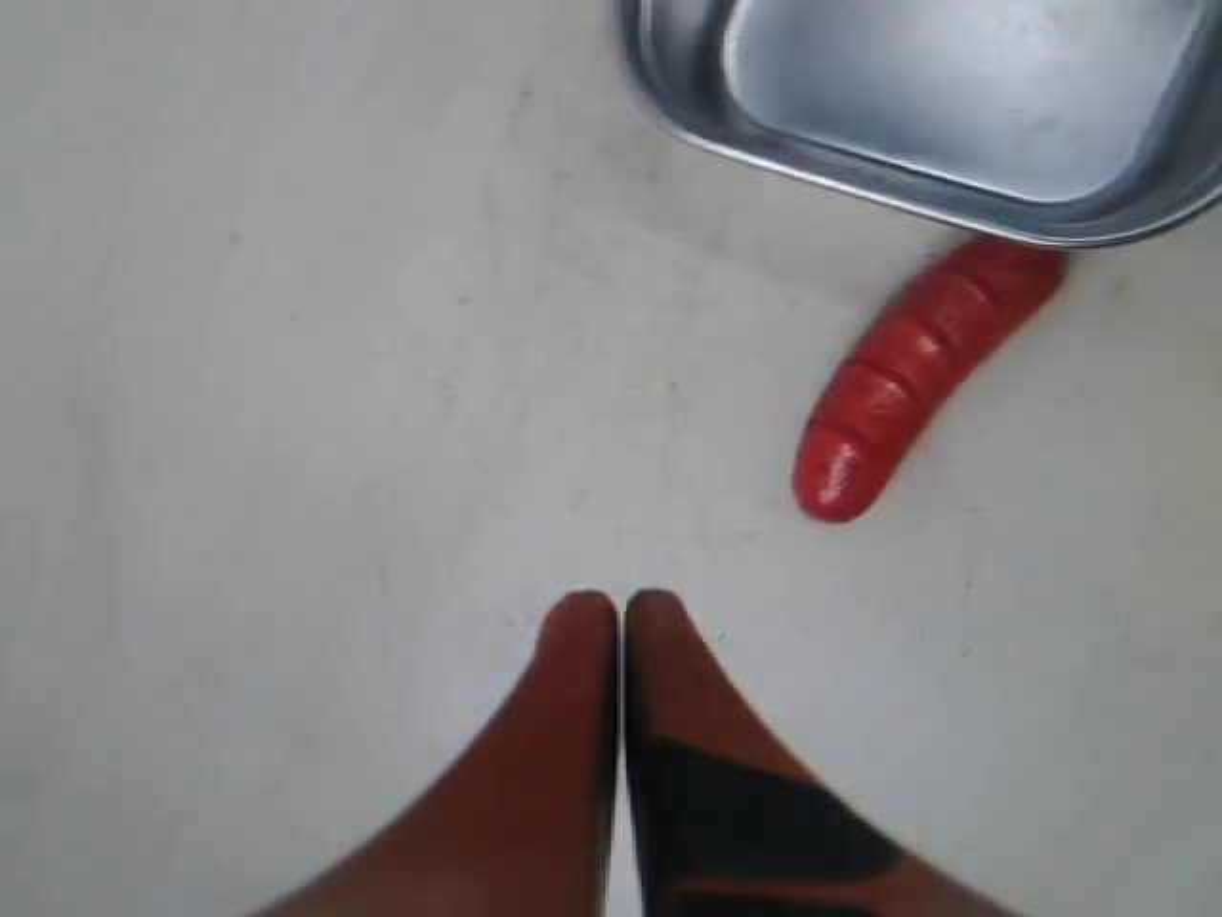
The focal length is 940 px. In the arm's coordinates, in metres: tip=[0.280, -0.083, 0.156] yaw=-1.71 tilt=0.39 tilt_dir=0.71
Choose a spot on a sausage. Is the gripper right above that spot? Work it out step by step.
Sausage: pixel (940, 329)
Spot straight below the gripper: (780, 463)
Error right in the image ≈ 0.042 m
Error up in the image ≈ 0.041 m
Image right, in the arm's axes = (cos(yaw), sin(yaw)) = (cos(-1.71), sin(-1.71)) = (-0.139, -0.990)
Image up, in the arm's axes = (-sin(yaw), cos(yaw)) = (0.990, -0.139)
Move = error right · image right + error up · image up = 0.042 · (-0.139, -0.990) + 0.041 · (0.990, -0.139) = (0.035, -0.047) m
Target = tip + move = (0.280, -0.083) + (0.035, -0.047) = (0.315, -0.130) m
Length of the move = √(0.035² + (-0.047)²) = 0.059 m
Lined up (within 0.02 m)? 0.059 ≥ 0.02, so no
